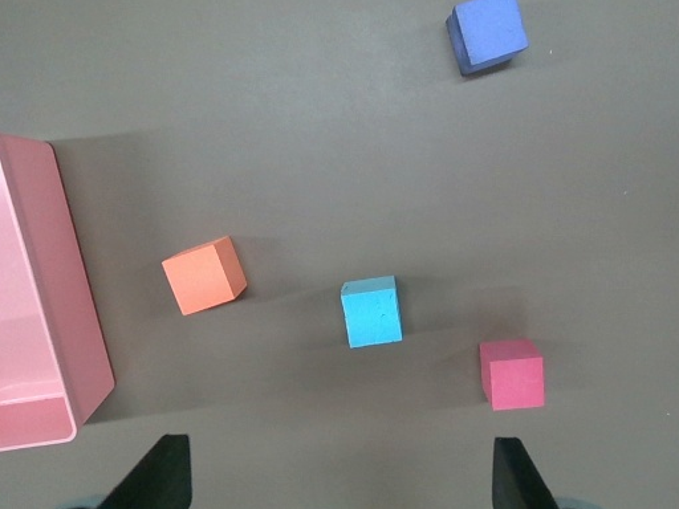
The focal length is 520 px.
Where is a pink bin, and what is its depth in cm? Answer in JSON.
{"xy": [29, 365], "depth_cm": 61.6}
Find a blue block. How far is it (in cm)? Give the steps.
Position in the image: (486, 24)
Edge pixels: (452, 42), (521, 19)
Size in pixels = sqrt((521 - 452)^2 + (42 - 19)^2) = 73 px
Real size ≈ 7.0 cm
Distance from the camera = focal length * real size / size in pixels = 520 * 7.0 / 73 = 49.9 cm
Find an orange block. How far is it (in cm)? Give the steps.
Position in the image: (206, 276)
Edge pixels: (172, 289), (239, 263)
Size in pixels = sqrt((239 - 172)^2 + (289 - 263)^2) = 72 px
Real size ≈ 7.8 cm
Distance from the camera = focal length * real size / size in pixels = 520 * 7.8 / 72 = 56.3 cm
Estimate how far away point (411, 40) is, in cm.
55.1
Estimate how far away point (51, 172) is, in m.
0.555
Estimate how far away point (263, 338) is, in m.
0.617
